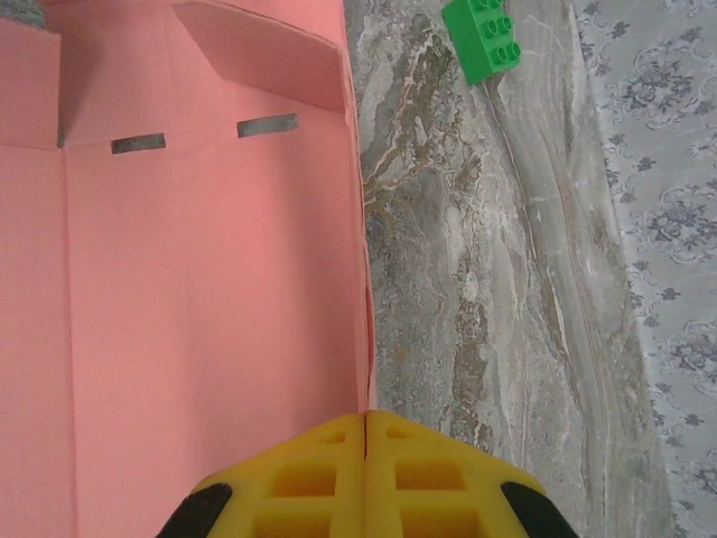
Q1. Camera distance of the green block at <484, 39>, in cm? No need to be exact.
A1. 25 centimeters

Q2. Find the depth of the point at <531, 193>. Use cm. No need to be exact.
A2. 30 centimeters

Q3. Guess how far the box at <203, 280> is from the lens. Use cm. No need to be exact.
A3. 16 centimeters

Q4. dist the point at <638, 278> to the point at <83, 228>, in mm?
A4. 429 millimeters

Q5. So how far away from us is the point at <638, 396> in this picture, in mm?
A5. 363 millimeters

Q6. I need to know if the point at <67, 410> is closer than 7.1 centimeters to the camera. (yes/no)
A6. no

